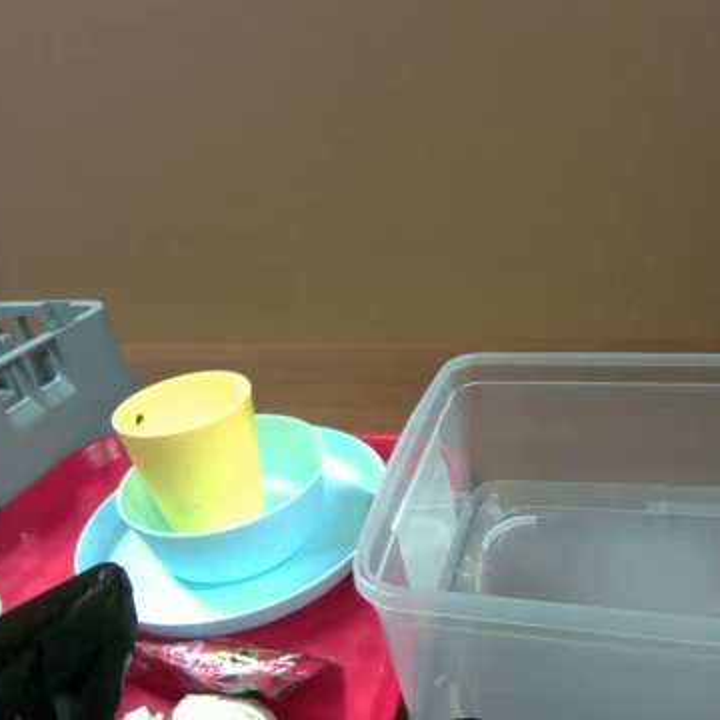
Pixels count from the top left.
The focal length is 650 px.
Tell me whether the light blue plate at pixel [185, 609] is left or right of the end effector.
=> left
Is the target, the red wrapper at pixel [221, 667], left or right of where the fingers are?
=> left
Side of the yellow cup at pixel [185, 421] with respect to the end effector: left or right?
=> left
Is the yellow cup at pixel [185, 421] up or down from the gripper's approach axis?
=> down
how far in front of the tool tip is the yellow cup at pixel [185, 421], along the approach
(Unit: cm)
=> 23.9 cm
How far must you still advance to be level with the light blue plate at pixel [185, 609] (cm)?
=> 17.4 cm
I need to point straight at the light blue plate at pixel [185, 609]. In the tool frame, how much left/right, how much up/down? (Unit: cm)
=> left 13.4 cm / down 18.3 cm
